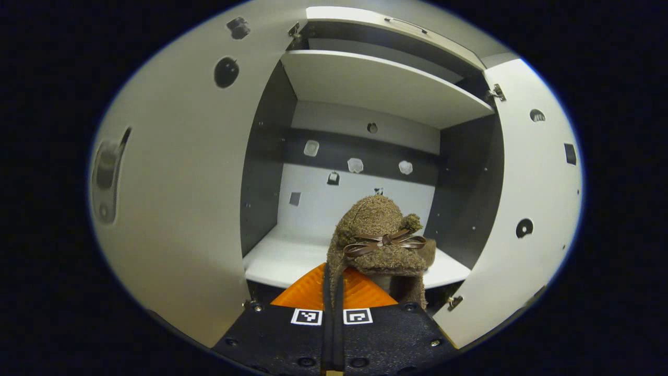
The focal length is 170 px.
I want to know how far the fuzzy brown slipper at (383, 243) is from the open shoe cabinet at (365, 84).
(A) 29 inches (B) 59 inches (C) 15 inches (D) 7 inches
(C)
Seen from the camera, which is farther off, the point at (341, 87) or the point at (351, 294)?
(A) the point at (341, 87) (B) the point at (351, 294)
(A)
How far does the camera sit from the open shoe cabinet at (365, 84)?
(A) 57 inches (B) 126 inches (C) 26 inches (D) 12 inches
(D)
